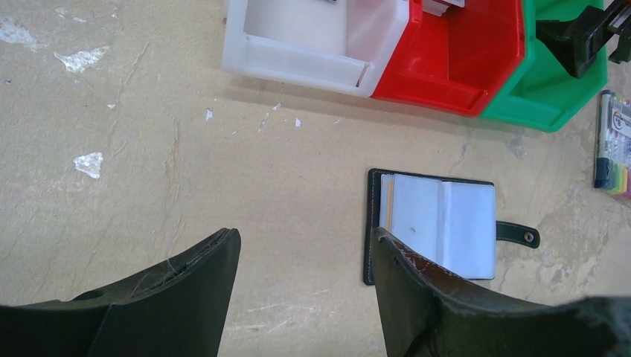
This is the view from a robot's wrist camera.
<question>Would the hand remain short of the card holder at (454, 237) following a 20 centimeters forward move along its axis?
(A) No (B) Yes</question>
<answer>A</answer>
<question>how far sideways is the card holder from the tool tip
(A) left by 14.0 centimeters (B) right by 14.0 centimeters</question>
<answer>B</answer>
